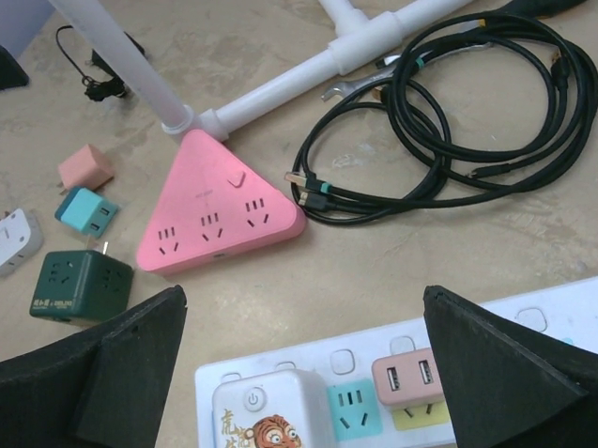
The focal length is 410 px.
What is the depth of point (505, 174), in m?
0.32
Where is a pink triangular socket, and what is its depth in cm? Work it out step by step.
Pixel: (223, 215)
Endpoints: (160, 195), (275, 242)
Span in pixels = sqrt((275 - 160)^2 + (242 - 195)^2) = 124 px
Real span ≈ 11.1 cm
Depth = focal length * real span / span in pixels = 410 * 11.1 / 124 = 36.7 cm
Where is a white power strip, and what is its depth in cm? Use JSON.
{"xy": [582, 312], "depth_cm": 24.9}
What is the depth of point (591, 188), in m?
0.30
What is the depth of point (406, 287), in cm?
31.4
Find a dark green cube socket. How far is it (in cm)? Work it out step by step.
Pixel: (82, 290)
Endpoints: (75, 324), (90, 250)
Span in pixels = sqrt((90 - 75)^2 + (324 - 250)^2) = 76 px
Real span ≈ 6.1 cm
Depth = focal length * real span / span in pixels = 410 * 6.1 / 76 = 32.9 cm
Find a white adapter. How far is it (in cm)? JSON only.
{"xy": [10, 243], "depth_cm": 42.5}
